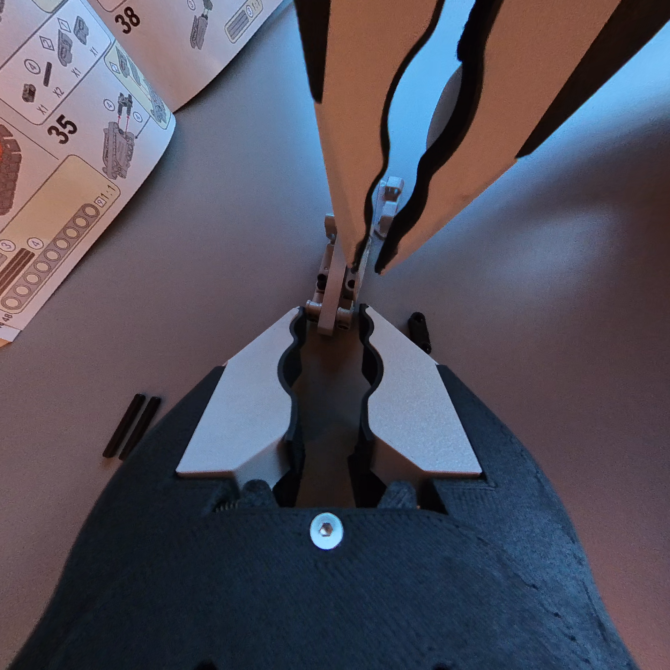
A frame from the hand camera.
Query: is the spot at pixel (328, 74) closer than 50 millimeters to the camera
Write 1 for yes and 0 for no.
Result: 0
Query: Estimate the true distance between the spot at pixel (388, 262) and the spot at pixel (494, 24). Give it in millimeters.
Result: 72
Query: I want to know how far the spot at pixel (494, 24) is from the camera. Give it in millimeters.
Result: 65
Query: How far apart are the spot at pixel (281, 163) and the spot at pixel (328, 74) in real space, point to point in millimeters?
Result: 123
